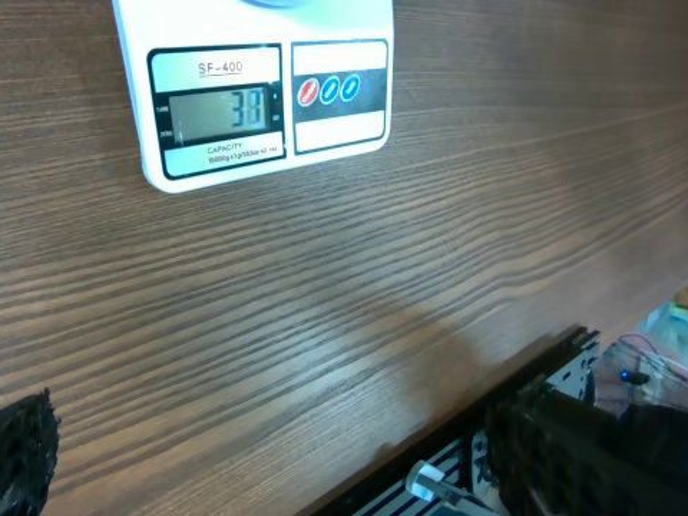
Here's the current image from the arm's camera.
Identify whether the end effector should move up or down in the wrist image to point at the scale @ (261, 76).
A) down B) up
B)

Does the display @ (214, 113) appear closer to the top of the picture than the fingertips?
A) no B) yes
B)

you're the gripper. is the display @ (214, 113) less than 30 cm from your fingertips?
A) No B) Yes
B)

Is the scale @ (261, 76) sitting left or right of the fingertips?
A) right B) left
B)

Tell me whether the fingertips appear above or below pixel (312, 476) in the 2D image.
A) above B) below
A)

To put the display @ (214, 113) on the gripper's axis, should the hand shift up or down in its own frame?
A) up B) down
A)

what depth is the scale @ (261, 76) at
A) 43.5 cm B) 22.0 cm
B)

